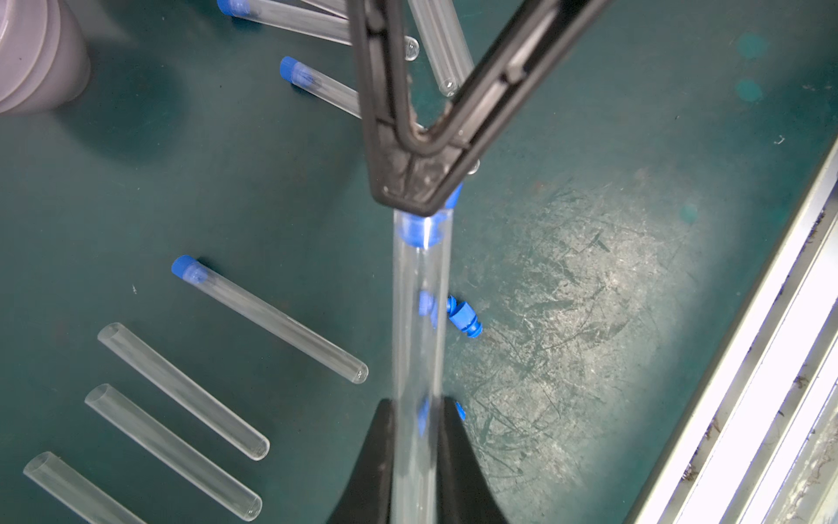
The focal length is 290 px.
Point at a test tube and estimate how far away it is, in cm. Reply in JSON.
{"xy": [123, 343], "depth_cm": 22.2}
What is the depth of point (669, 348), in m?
0.188
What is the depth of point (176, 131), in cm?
22.8
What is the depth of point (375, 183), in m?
0.064
